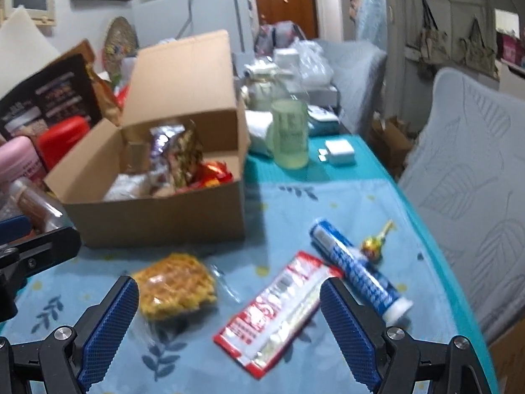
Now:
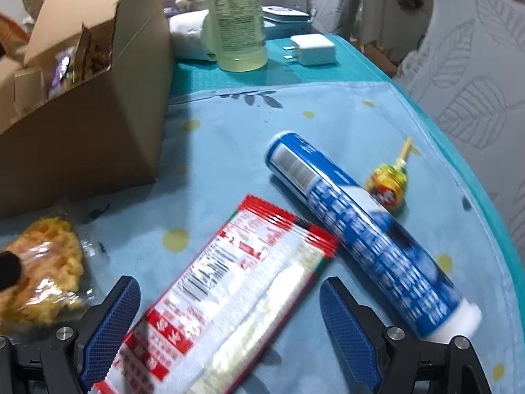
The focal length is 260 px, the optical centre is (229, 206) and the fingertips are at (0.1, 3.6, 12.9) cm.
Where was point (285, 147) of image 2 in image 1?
[320, 228]
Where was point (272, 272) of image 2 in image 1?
[312, 284]
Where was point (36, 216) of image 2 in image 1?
[166, 251]
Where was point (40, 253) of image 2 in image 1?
[187, 271]
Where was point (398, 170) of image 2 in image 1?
[378, 239]
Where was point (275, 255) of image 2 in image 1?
[313, 278]
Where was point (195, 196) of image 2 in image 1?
[271, 250]
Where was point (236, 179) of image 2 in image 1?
[292, 242]
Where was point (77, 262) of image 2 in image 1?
[213, 278]
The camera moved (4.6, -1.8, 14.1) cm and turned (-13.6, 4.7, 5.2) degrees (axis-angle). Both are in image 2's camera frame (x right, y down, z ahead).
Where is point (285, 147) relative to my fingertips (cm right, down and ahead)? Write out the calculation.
In image 1: (320, 228)
Lens distortion: too large to triangulate
Estimated depth ≈ 13.9 cm
Right of the camera ≈ 3.1 cm
Down from the camera ≈ -3.3 cm
Offset = (right, down, depth) − fingertips = (3.1, -3.3, 13.9) − (0.1, 3.6, 12.9) = (3.0, -6.9, 1.0) cm
Between the fingers? no
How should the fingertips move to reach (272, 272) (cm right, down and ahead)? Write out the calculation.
In image 1: (312, 284)
Lens distortion: too large to triangulate
Estimated depth ≈ 11.6 cm
Right of the camera = (x − centre x) × depth ÷ focal length = (272 − 229) × 11.6 ÷ 260 = 1.9 cm
Down from the camera = (y − centre y) × depth ÷ focal length = (272 − 206) × 11.6 ÷ 260 = 2.9 cm
Offset = (right, down, depth) − fingertips = (1.9, 2.9, 11.6) − (0.1, 3.6, 12.9) = (1.8, -0.7, -1.3) cm
Between the fingers? yes
